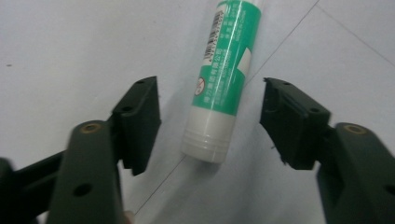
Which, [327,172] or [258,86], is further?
[258,86]

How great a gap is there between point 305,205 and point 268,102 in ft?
0.230

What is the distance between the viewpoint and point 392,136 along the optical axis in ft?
0.377

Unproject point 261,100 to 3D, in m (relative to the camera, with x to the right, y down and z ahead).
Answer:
(0.038, -0.007, 0.120)

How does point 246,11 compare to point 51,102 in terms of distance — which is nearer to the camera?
point 246,11

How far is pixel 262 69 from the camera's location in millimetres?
120

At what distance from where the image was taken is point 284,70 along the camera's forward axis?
119 millimetres

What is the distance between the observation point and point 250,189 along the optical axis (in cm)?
11.9

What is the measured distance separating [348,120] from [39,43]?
195 millimetres

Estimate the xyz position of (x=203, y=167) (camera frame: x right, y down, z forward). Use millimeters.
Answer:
(4, 33, 121)

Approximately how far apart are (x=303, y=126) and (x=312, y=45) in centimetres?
7.1

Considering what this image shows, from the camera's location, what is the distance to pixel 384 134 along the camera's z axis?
115 millimetres

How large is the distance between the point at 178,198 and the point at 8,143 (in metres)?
0.113

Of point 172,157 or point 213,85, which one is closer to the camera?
point 213,85

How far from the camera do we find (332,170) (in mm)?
66

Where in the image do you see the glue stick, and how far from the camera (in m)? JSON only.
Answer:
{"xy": [222, 79], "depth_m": 0.100}

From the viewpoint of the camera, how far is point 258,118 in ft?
0.393

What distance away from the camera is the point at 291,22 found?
11.9 centimetres
